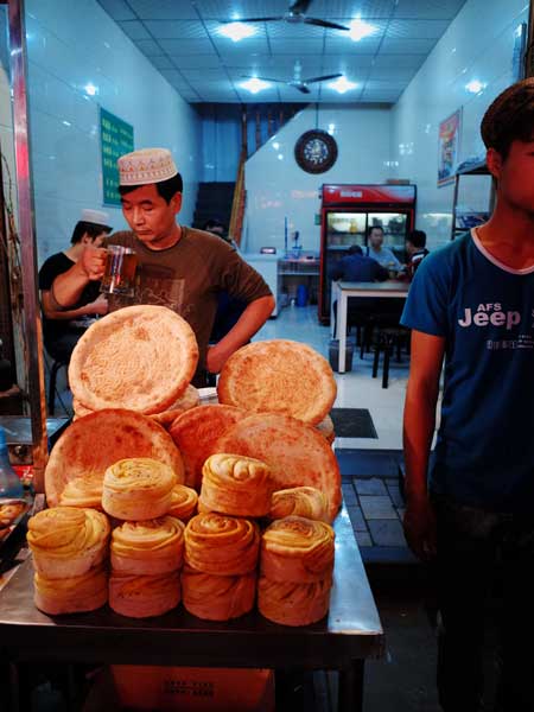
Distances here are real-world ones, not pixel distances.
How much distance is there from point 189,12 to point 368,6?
205cm

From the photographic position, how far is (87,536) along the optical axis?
1.00 metres

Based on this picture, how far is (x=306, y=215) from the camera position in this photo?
1320 centimetres

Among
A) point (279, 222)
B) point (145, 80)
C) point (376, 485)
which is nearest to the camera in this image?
point (376, 485)

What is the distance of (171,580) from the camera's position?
1020 mm

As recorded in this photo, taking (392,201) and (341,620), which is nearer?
(341,620)

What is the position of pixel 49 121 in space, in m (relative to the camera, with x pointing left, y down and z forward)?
(1.93, -2.08, 5.14)

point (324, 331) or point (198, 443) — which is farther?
point (324, 331)

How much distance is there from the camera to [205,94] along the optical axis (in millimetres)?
11125

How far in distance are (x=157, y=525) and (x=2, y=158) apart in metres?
4.26

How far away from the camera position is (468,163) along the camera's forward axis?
476cm

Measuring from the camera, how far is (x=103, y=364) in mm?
1412

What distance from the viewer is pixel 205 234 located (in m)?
2.34

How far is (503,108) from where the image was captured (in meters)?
1.25

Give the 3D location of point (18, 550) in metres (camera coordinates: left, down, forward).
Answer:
(0.54, 0.42, 1.26)

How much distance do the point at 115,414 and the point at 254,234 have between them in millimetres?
12447

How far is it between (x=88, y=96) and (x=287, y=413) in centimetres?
576

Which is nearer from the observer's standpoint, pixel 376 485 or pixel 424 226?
pixel 376 485

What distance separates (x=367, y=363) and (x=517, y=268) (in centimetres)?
597

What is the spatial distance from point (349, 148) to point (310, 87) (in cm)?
240

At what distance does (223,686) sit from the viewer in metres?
1.23

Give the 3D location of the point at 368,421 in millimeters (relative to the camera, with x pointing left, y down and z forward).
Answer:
(-878, 570, 5023)

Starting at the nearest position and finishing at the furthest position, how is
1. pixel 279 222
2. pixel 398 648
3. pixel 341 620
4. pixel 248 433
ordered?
pixel 341 620, pixel 248 433, pixel 398 648, pixel 279 222
